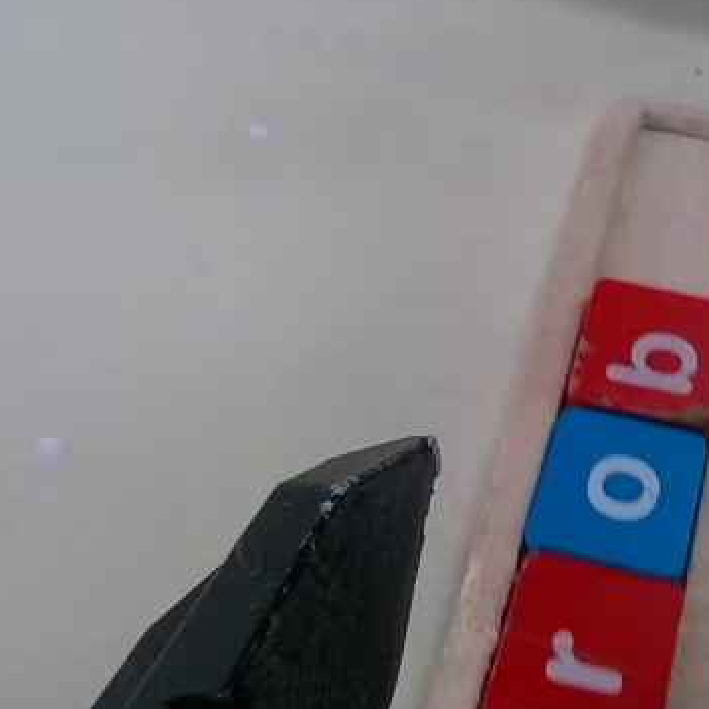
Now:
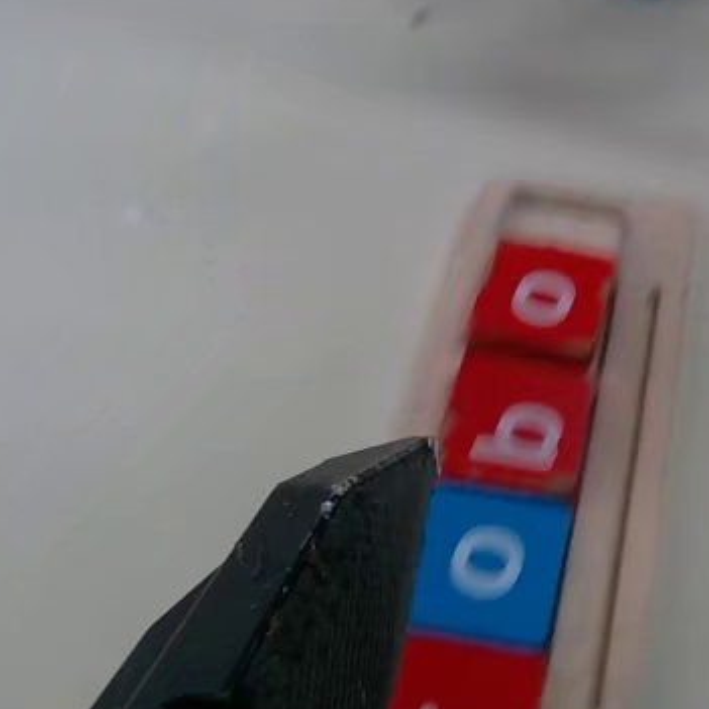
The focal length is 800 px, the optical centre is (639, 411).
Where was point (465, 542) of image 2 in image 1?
[600, 466]
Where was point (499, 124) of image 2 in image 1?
[624, 50]
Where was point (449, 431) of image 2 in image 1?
[580, 355]
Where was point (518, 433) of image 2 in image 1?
[653, 358]
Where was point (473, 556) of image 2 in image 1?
[609, 479]
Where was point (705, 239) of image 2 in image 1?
out of view
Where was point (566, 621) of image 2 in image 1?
[701, 553]
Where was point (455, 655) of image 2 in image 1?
[592, 580]
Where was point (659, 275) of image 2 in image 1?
out of view
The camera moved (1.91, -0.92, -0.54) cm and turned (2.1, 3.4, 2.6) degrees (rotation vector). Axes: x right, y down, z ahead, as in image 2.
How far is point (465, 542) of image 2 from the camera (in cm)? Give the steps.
Match in image 1: (600, 466)
Lens distortion: small
Without the rotation = (600, 466) rotated by (-2.1, -3.4, -2.6) degrees = (555, 499)
Disparity in x = 555 - 465 = 90 px
Pixels from centre = 555 - 639 = -84 px
Depth = (focal length · move right - pixels from centre · move ahead) / disparity = (800 · 1.91 - (-84) · (-0.54)) / 90 = (1528 - 45.36) / 90 = 1482.64 / 90 = 16.5 cm
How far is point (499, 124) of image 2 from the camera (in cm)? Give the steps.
Match in image 1: (624, 50)
Lens distortion: small
Without the rotation = (624, 50) rotated by (-2.1, -3.4, -2.6) degrees = (561, 86)
Disparity in x = 561 - 499 = 62 px
Pixels from centre = 561 - 639 = -78 px
Depth = (focal length · move right - pixels from centre · move ahead) / disparity = (800 · 1.91 - (-78) · (-0.54)) / 62 = (1528 - 42.12) / 62 = 1485.88 / 62 = 24.0 cm
